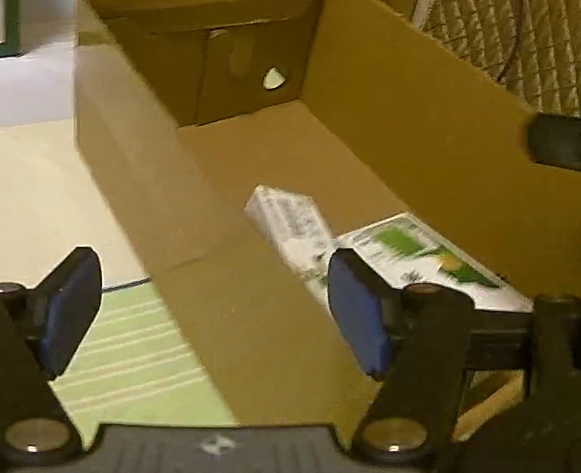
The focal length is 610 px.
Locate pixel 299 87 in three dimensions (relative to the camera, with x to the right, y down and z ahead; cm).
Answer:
(0.9, -13.2, 53.0)

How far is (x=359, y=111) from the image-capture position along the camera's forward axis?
484 mm

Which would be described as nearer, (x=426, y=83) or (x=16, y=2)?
(x=426, y=83)

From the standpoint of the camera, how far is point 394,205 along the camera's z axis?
471 mm

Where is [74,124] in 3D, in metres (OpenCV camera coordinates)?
(-0.171, -0.086, 0.456)

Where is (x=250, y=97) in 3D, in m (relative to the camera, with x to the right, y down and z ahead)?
(-0.033, -0.116, 0.501)

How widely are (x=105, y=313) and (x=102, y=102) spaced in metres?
0.127

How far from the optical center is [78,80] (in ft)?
1.269

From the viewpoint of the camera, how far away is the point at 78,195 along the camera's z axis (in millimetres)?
406

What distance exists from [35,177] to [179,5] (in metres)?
0.160

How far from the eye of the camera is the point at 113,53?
0.313 m

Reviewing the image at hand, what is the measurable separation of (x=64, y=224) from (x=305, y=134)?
8.69 inches

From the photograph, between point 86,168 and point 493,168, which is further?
point 86,168

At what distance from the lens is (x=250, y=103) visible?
0.505m

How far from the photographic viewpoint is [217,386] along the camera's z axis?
0.323 metres

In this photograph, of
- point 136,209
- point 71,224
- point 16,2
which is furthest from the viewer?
point 16,2

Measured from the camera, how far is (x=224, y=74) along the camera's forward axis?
1.521 ft

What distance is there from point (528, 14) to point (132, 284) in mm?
660

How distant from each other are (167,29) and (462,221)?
252mm

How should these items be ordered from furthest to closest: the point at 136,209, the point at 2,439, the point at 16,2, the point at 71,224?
the point at 16,2, the point at 71,224, the point at 136,209, the point at 2,439

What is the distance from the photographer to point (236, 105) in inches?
19.58

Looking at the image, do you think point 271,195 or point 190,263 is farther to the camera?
point 271,195

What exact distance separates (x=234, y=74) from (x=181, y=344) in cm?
22.8
